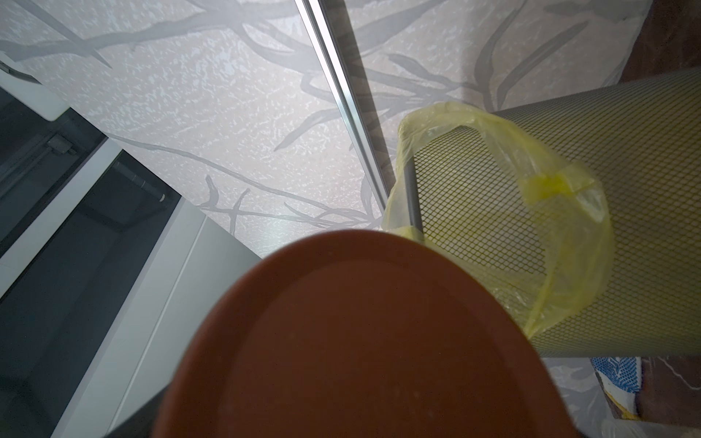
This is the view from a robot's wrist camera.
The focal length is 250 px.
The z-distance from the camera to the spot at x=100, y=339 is 124.5cm.
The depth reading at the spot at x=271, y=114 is 49.1cm.
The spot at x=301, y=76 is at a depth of 43.0cm.
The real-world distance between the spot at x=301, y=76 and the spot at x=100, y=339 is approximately 162.0cm.
